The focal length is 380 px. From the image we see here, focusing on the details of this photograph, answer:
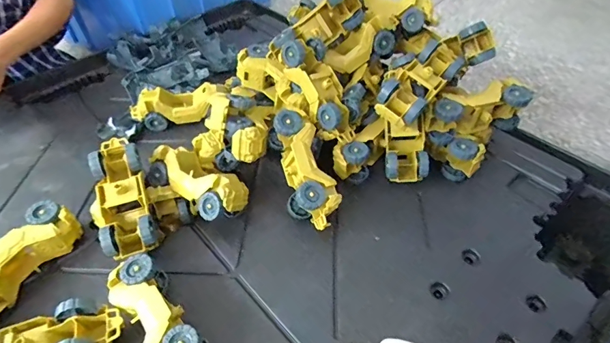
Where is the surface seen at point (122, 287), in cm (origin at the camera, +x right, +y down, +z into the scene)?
(-20.7, 13.2, 43.4)

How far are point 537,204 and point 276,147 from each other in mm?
390

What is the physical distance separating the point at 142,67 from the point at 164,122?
6.04 inches

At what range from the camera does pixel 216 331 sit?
448mm

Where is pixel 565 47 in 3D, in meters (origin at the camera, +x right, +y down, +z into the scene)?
(0.605, -0.287, 0.887)

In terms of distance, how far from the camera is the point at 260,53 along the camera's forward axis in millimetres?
642

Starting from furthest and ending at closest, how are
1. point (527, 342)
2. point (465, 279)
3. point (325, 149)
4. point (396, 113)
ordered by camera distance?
point (325, 149) → point (396, 113) → point (465, 279) → point (527, 342)

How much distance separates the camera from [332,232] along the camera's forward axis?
534mm

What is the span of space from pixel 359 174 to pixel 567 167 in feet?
1.023

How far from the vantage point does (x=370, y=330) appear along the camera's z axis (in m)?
0.459

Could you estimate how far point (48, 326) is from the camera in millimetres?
415

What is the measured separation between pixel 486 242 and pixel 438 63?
0.261 m

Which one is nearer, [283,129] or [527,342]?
[527,342]

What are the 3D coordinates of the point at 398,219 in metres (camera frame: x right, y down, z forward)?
(0.134, 0.069, 0.549)

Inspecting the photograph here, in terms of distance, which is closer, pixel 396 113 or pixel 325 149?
pixel 396 113

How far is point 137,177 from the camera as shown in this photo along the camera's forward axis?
20.40 inches

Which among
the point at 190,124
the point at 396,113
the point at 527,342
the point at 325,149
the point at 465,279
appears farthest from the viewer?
the point at 190,124

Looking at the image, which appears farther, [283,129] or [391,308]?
[283,129]

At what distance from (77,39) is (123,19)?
10.40 inches

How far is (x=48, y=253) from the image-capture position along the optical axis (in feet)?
1.650

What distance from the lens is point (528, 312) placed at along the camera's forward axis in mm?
456

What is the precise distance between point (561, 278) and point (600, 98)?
0.539 meters

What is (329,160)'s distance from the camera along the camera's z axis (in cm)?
60.5
